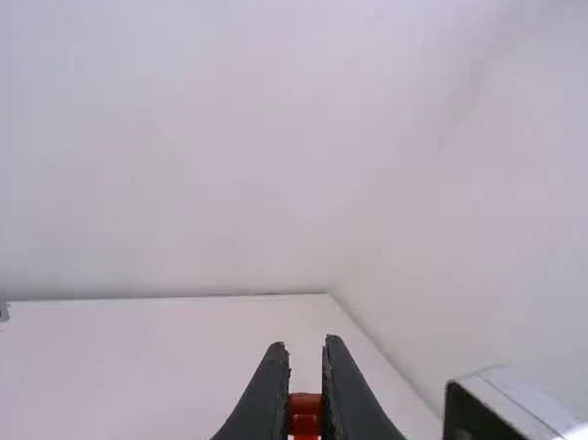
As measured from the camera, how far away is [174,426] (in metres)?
0.474

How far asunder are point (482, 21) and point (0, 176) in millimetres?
837

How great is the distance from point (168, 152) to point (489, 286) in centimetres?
73.7

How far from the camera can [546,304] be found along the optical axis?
786 mm

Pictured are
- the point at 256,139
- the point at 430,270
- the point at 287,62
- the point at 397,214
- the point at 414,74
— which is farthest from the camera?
the point at 397,214

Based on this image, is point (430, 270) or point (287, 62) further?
point (430, 270)

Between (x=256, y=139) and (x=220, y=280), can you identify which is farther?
(x=220, y=280)

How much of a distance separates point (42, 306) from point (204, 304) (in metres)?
0.267

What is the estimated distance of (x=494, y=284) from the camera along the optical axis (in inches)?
33.45

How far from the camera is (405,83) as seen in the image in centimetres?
72.4

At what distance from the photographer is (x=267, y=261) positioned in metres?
0.816

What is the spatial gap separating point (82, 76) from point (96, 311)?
32.4cm

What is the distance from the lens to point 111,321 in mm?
551

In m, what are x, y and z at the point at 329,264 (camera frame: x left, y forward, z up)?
(-0.093, 1.004, -0.117)

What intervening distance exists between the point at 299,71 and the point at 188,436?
508 millimetres

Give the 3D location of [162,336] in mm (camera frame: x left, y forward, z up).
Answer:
(198, 585, -177)

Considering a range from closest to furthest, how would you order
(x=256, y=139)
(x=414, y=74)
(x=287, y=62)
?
(x=287, y=62), (x=256, y=139), (x=414, y=74)

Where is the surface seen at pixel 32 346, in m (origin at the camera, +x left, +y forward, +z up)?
(0.305, 0.453, -0.148)

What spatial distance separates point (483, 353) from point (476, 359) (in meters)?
0.021

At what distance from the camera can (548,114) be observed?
820 mm

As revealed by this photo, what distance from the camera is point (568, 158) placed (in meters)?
0.790

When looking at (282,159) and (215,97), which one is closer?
(215,97)

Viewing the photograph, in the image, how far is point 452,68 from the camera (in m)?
0.786
